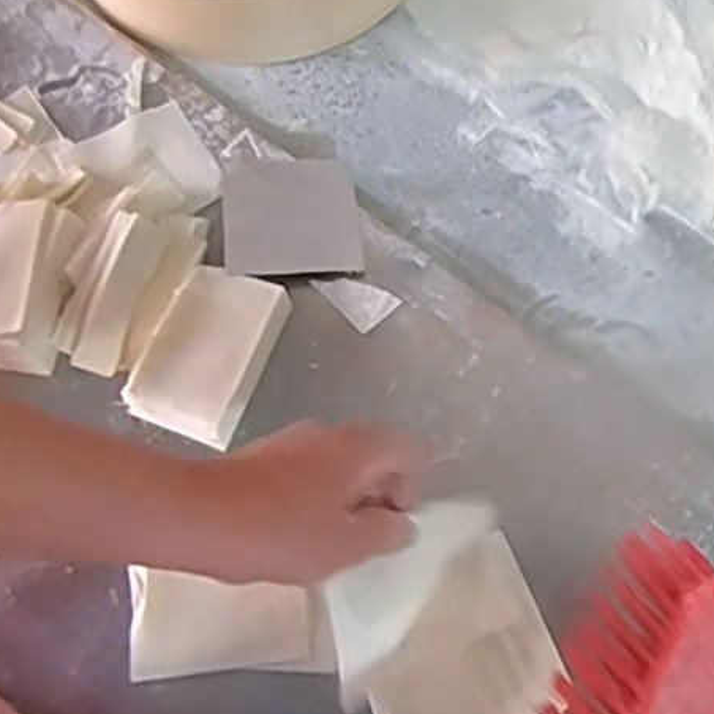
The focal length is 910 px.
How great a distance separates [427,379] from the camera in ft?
1.81

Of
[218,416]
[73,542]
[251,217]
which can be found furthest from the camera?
[251,217]

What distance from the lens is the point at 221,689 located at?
1.643ft

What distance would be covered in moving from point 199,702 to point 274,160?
323mm

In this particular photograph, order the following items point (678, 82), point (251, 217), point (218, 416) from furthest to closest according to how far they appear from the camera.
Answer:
point (678, 82) → point (251, 217) → point (218, 416)

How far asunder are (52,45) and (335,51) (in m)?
0.21

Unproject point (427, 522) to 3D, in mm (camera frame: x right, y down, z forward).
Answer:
(34, 76, 453)

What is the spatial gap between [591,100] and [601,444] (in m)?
0.26

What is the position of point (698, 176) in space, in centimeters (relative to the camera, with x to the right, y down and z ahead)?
(24.3, -12.8, 62.7)

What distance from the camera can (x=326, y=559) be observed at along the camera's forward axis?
16.09 inches

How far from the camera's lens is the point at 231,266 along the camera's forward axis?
22.22 inches

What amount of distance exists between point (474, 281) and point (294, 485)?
0.24 meters

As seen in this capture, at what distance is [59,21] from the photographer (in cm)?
66.0

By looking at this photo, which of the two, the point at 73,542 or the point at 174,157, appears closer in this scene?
the point at 73,542

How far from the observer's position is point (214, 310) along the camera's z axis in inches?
21.52

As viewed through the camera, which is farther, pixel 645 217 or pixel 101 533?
pixel 645 217

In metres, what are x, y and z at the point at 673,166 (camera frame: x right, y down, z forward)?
(0.226, -0.135, 0.629)

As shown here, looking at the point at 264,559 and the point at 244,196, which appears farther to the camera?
the point at 244,196

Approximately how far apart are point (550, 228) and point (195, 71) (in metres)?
0.29

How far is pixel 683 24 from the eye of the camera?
644 millimetres

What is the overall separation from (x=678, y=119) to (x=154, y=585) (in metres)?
0.47

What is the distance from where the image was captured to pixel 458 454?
1.777ft

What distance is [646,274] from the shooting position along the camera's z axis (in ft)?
1.99
